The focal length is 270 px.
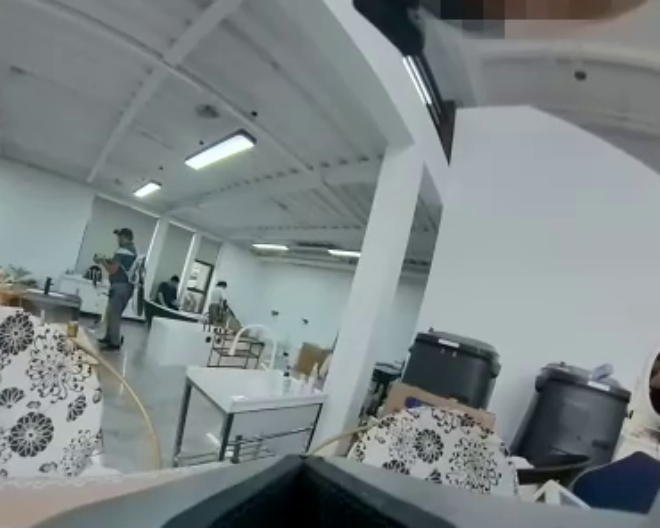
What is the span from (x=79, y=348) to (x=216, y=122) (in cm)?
276.6

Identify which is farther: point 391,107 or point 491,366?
point 391,107

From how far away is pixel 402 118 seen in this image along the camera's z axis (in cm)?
178.3

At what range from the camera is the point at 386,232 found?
191.3cm

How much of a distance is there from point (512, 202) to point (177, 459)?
11.186 ft

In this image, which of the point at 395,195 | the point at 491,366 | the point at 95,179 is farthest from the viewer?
the point at 95,179

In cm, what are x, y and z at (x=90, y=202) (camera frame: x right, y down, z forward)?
(-460.1, -148.5, 419.9)

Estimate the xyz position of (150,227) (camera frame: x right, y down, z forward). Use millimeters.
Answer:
(-3636, -910, 4936)

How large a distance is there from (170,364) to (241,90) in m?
3.433

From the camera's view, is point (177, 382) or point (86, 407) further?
point (177, 382)

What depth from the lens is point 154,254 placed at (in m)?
4.653

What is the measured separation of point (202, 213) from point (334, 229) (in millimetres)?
2607

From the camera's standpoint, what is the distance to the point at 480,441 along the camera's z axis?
0.488 meters

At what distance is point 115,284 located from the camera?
308.3cm

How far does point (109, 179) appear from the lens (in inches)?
166.15

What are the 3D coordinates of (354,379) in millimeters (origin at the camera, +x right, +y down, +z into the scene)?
(173, 751, 1667)

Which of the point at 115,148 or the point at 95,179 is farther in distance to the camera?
the point at 95,179

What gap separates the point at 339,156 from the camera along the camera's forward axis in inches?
111.16

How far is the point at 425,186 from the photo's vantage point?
2470 mm

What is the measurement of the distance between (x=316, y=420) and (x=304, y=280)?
3.782 metres

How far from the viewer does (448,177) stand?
9.157 feet

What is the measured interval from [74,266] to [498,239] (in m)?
6.703

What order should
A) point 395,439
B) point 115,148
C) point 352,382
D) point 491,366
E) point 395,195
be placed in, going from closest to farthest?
point 395,439 < point 491,366 < point 352,382 < point 395,195 < point 115,148
